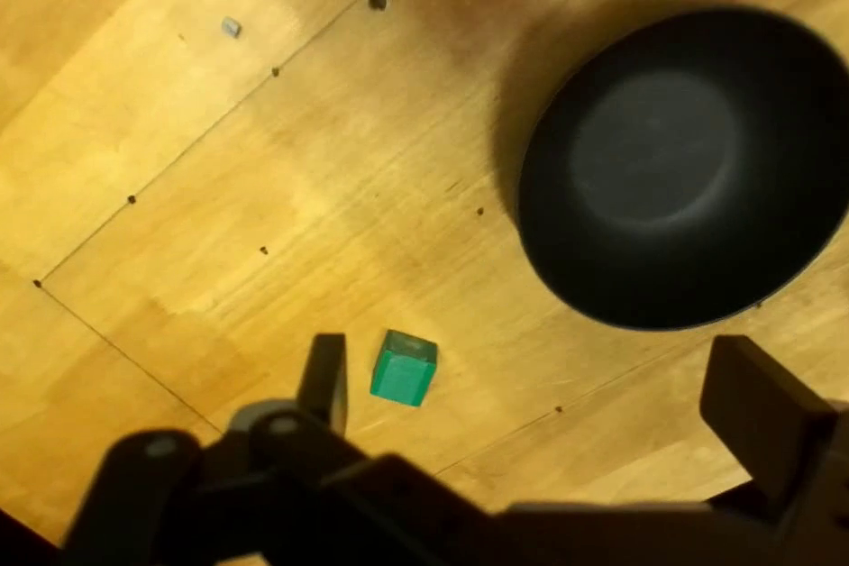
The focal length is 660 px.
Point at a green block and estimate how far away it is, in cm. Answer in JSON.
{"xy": [403, 370], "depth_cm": 45.2}
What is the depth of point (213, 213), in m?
0.426
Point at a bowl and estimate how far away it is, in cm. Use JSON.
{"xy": [682, 175], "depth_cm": 39.8}
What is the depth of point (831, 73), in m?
0.321
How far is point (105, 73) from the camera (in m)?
0.383
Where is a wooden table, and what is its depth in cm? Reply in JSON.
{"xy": [57, 116], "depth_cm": 39.6}
